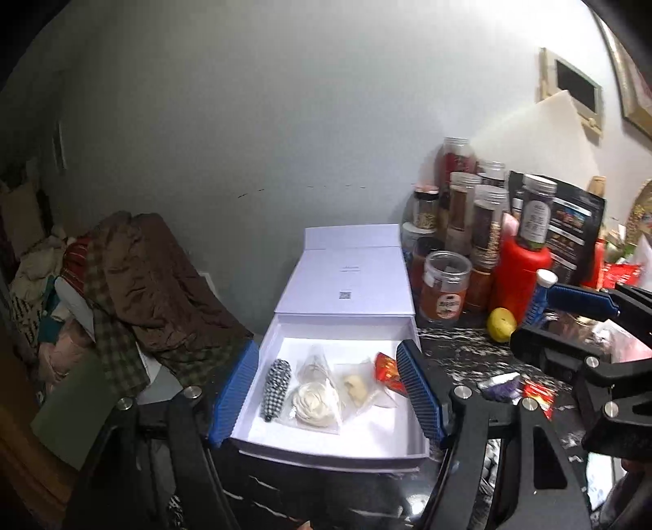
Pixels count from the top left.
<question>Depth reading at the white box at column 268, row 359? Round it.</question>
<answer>36 cm.</answer>
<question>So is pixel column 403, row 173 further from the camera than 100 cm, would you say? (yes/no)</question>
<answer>No.</answer>
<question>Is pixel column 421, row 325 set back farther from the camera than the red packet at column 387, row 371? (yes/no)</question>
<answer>Yes.</answer>
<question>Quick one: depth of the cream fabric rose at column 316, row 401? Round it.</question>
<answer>29 cm.</answer>
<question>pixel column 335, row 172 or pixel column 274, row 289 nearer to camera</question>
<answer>Pixel column 335, row 172.</answer>
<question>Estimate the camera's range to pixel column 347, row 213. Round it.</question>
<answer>60 cm.</answer>
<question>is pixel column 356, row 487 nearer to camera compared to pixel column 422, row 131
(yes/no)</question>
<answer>Yes.</answer>
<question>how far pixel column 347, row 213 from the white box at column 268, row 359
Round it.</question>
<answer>40 cm.</answer>
